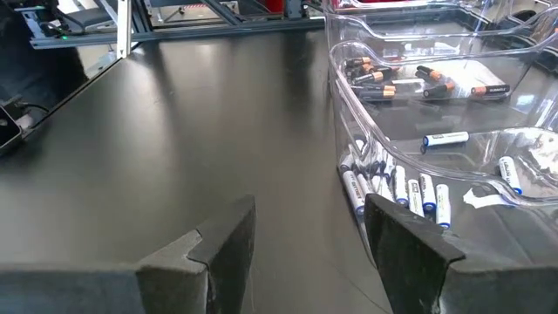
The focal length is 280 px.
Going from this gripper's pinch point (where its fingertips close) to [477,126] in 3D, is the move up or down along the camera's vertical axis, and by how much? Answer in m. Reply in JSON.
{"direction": "up", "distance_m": 0.053}

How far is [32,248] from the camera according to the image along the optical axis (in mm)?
219

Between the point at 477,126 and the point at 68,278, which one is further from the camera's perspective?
the point at 477,126

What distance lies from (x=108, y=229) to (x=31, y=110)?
321mm

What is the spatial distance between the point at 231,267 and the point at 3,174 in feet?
1.179

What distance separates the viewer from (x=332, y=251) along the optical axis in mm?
203

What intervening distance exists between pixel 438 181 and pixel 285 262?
0.152 m

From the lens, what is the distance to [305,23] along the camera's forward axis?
643 mm

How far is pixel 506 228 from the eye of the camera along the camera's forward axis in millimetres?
207

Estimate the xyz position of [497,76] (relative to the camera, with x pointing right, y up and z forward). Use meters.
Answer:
(0.308, 0.116, 0.397)

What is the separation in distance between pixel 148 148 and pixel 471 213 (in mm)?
318

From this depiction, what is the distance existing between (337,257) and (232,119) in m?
0.219

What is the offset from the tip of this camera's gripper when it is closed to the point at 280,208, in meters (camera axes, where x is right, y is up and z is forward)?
(-0.011, -0.023, 0.129)

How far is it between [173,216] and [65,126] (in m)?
0.251

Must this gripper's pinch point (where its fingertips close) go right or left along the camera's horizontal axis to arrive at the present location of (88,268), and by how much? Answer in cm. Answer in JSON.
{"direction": "left", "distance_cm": 3.5}

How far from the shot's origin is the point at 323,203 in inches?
9.37

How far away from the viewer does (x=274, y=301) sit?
18.0 cm

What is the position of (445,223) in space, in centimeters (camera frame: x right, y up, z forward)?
(12.2, -4.8, 20.8)

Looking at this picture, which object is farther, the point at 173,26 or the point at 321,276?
the point at 173,26

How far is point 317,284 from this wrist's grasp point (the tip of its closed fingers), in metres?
0.101

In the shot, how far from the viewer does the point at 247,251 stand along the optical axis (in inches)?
3.71

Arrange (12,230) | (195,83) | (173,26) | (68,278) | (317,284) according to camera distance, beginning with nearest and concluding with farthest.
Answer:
(68,278) → (317,284) → (12,230) → (195,83) → (173,26)

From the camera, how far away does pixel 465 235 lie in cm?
20.5

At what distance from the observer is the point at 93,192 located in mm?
266

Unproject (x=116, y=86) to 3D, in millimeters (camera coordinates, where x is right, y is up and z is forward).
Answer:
(-268, 117, 459)

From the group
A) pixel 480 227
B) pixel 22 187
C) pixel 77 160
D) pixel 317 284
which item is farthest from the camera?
pixel 77 160

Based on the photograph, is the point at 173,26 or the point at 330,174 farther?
the point at 173,26
